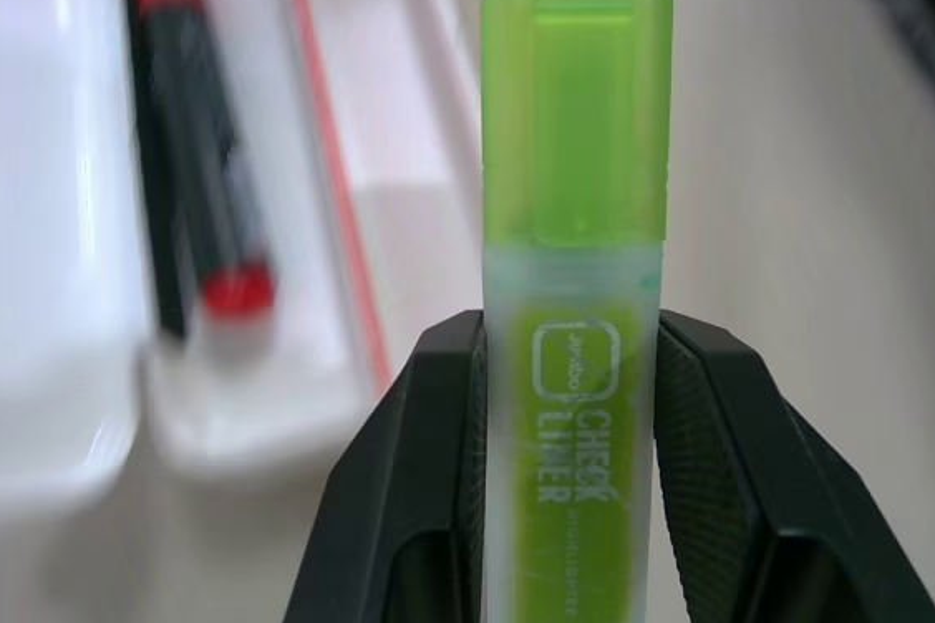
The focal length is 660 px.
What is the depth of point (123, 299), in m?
0.144
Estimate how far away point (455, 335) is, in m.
0.087
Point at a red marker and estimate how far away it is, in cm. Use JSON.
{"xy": [211, 173], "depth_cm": 15.0}
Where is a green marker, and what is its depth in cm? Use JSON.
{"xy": [576, 48], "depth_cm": 8.4}
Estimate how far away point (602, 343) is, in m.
0.088
